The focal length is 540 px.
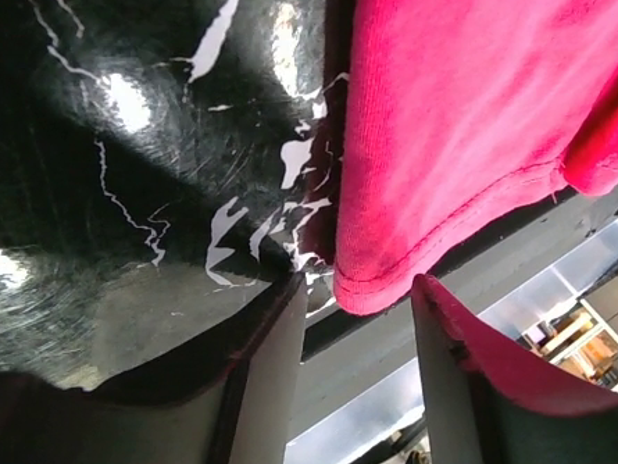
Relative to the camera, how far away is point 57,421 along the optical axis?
39 millimetres

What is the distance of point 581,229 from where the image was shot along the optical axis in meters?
0.349

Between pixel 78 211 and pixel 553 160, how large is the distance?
14.3 centimetres

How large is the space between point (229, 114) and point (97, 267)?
0.038 m

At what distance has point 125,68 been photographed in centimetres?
7.1

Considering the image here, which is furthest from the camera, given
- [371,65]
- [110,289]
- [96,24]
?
[110,289]

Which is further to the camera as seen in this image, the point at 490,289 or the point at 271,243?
the point at 490,289

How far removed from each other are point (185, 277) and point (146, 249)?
0.058ft

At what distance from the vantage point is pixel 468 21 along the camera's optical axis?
91 mm

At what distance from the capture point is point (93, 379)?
134 mm

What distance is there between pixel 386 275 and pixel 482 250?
0.390 feet

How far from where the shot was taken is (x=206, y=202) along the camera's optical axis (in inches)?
4.04

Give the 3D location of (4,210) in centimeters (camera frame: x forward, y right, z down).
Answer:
(7.8, -4.2, -0.3)

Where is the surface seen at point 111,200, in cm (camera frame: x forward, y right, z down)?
(8.8, -3.1, -0.5)

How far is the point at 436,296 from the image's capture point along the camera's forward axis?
117 mm

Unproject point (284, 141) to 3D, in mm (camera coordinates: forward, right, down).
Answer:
(101, -4, -17)

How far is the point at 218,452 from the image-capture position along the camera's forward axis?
0.068m

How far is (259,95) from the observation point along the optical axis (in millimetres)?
88

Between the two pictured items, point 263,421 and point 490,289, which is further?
point 490,289

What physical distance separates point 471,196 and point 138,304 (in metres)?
0.096

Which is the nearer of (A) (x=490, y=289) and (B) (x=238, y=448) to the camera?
(B) (x=238, y=448)

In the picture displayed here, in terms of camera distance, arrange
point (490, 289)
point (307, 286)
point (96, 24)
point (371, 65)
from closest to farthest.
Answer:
point (96, 24) < point (371, 65) < point (307, 286) < point (490, 289)

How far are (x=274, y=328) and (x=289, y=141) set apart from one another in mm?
35
